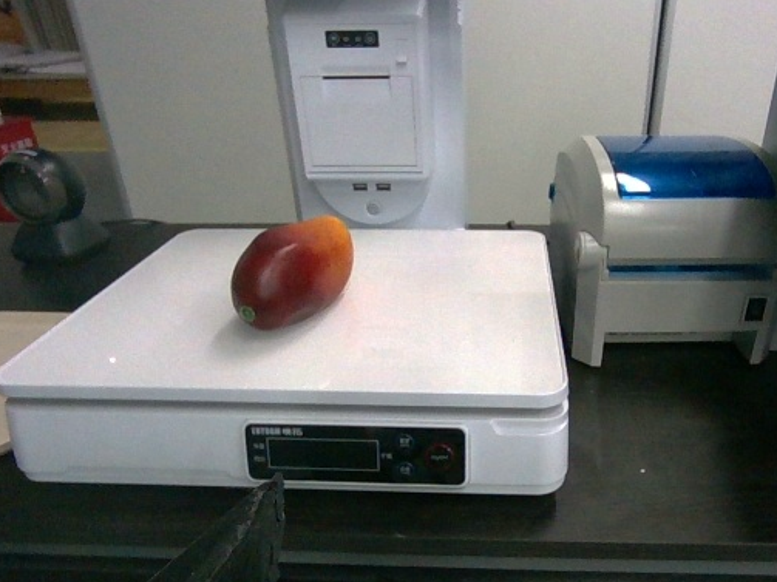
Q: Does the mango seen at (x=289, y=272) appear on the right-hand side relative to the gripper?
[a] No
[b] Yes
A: [a]
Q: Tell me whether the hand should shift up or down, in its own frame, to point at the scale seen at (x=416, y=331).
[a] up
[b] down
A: [b]
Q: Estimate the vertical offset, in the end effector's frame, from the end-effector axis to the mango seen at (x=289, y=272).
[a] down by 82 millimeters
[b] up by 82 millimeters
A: [a]
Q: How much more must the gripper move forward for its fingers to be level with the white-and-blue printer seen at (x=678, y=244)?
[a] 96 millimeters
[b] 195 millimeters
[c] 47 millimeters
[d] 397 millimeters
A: [d]
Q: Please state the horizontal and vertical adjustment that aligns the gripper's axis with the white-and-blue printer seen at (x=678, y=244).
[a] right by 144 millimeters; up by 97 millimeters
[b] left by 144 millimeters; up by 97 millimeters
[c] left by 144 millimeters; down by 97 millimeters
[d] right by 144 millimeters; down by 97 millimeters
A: [d]
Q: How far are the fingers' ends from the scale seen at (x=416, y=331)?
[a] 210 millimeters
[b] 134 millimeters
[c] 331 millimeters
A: [c]
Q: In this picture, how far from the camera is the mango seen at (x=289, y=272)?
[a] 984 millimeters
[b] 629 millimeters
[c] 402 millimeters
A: [c]
